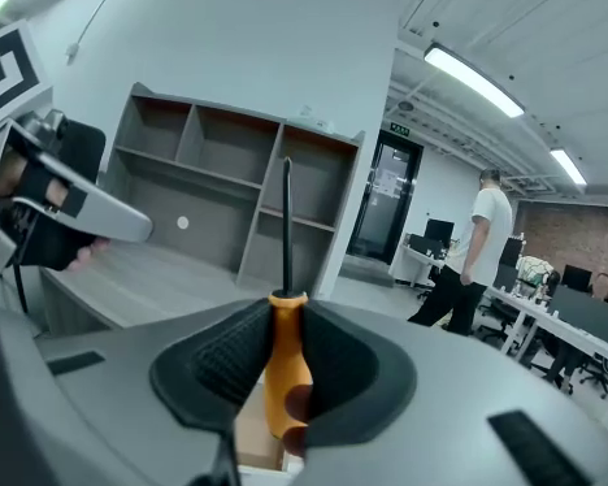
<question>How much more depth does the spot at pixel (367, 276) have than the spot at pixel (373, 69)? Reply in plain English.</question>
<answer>Estimated 260.4 centimetres.</answer>
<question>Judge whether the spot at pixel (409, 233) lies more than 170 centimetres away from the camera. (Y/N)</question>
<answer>Y</answer>
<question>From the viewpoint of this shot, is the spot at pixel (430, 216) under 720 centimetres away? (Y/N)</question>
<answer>Y</answer>
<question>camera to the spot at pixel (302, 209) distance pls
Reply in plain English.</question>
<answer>71.0 centimetres.</answer>
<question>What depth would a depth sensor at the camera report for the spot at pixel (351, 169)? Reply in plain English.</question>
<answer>58.1 centimetres from the camera.</answer>
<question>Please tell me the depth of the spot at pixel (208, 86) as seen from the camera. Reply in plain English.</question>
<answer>55.7 centimetres or so.</answer>
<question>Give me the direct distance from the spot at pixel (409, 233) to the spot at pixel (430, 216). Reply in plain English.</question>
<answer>They're about 51.2 centimetres apart.</answer>
